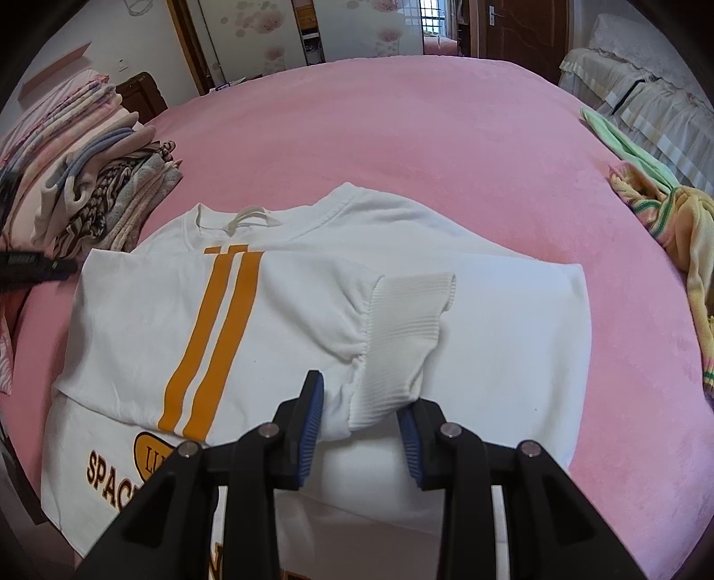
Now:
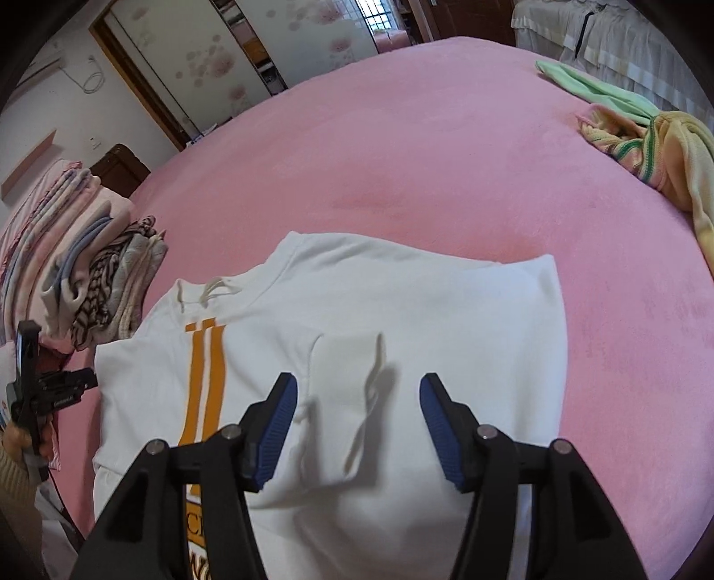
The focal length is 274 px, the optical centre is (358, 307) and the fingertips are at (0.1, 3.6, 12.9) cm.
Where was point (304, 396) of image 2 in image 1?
[363, 333]
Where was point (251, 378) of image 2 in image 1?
[293, 309]
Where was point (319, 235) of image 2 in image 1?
[377, 192]
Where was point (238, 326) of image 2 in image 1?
[281, 255]
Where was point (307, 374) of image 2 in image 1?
[367, 311]
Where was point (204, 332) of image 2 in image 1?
[232, 256]
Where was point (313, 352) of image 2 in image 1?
[375, 290]
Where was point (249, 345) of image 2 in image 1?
[294, 275]
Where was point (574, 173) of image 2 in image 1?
[601, 210]
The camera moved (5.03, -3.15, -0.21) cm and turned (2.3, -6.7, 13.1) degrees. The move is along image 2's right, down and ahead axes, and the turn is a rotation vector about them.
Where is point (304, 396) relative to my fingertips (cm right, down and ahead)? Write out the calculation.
Match in image 1: (363, 333)
Lens distortion: small
Corrected for the turn = (363, 333) rotated by (-2.3, 6.7, -13.1) degrees = (402, 339)
Shift in x = 402 - 304 = 98 px
Pixels from centre = 402 - 358 = 44 px
Depth = (focal length * move right - pixels from centre * move ahead) / shift = (274 * 5.03 - 44 * (-0.21)) / 98 = (1378.22 - (-9.24)) / 98 = 1387.46 / 98 = 14.2 cm
Right of the camera ~ -2.9 cm
Down from the camera ~ 4.9 cm
From the fingertips = (right, down, depth) - fingertips = (-2.9, 4.9, 14.2) - (0.1, 3.6, 12.9) = (-3.0, 1.3, 1.3) cm
Between the fingers? maybe
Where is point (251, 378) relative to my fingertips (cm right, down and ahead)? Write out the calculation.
Match in image 1: (293, 309)
Lens distortion: too large to triangulate
Depth by eye ~ 16.8 cm
Right of the camera ~ -7.1 cm
Down from the camera ~ 4.7 cm
From the fingertips = (right, down, depth) - fingertips = (-7.1, 4.7, 16.8) - (0.1, 3.6, 12.9) = (-7.2, 1.1, 3.9) cm
Between the fingers? no
